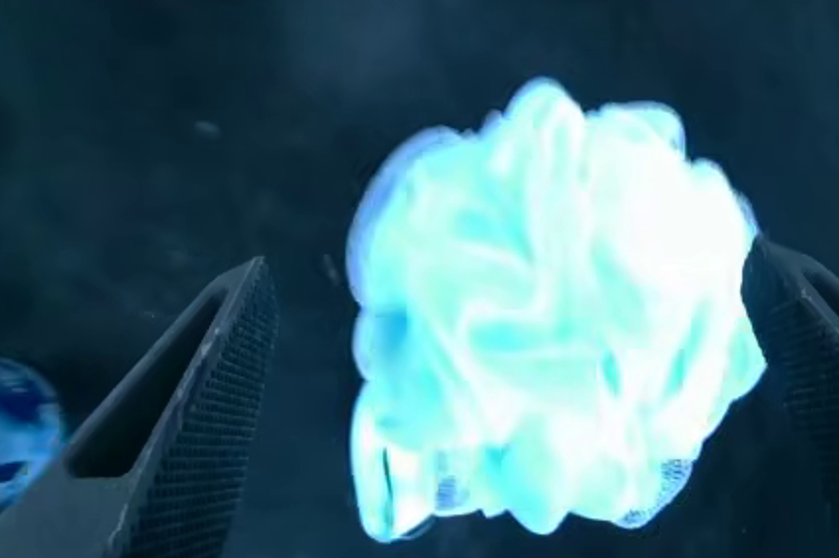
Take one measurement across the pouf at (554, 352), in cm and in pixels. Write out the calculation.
Real size ~ 13.0 cm
Endpoints: (540, 79), (563, 518)
Size in pixels = sqrt((563 - 540)**2 + (518 - 79)**2) = 440 px
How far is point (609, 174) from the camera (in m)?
0.18
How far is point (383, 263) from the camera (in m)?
0.18
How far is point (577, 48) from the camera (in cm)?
29.2
